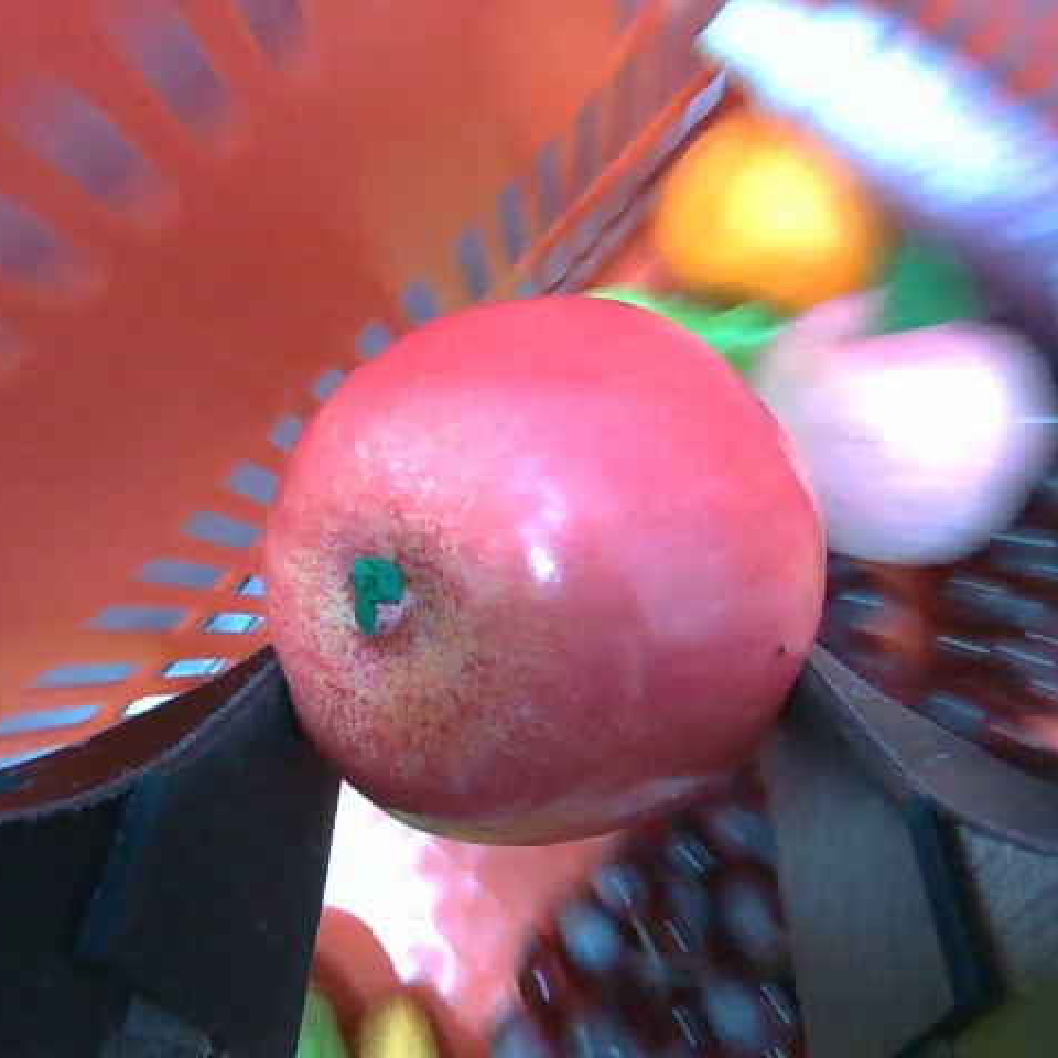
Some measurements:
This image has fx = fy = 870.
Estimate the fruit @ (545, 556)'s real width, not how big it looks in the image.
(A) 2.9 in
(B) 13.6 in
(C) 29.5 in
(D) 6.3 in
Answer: (A) 2.9 in
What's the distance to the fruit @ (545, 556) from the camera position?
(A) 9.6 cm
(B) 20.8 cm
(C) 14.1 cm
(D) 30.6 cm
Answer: (A) 9.6 cm
